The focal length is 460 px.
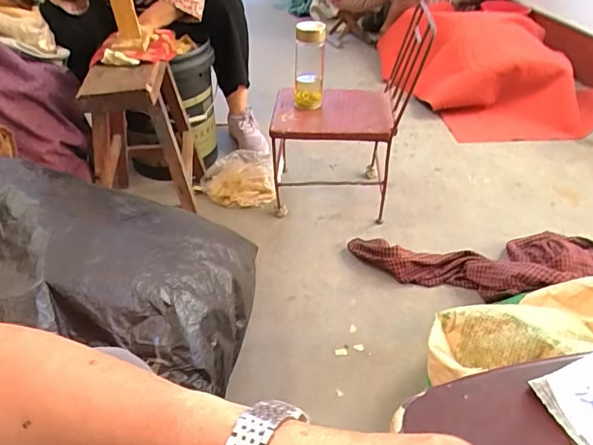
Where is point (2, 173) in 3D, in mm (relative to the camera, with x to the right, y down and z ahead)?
(-480, -80, 739)

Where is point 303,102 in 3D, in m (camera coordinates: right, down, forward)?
(0.018, -0.308, 1.186)

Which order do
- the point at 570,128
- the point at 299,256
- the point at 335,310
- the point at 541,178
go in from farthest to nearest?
the point at 570,128 > the point at 541,178 > the point at 299,256 > the point at 335,310

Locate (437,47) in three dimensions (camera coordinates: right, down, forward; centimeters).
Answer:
(60.2, -74.9, 198.9)

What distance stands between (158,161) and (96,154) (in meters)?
0.359

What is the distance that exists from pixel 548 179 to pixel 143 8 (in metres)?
1.349

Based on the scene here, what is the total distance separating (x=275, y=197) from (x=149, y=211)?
20.92 inches

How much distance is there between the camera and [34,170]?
0.774 m

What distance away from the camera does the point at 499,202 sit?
1.368m

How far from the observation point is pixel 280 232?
3.986 ft

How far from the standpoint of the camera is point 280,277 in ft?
3.564

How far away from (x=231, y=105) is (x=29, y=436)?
1.410 m

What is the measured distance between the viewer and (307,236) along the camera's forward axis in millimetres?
1215

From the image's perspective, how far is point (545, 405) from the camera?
35.1 centimetres

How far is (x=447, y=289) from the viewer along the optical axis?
1.062 metres

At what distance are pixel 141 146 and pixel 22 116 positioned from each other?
29.9 centimetres

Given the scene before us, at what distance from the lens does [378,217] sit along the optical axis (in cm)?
124.4

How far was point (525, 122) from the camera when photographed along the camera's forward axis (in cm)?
177.0

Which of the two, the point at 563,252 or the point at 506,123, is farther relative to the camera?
the point at 506,123

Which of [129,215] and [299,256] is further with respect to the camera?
[299,256]

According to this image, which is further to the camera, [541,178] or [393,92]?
[541,178]

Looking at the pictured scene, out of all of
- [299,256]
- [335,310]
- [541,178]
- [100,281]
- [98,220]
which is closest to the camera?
[100,281]

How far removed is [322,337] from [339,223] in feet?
1.234
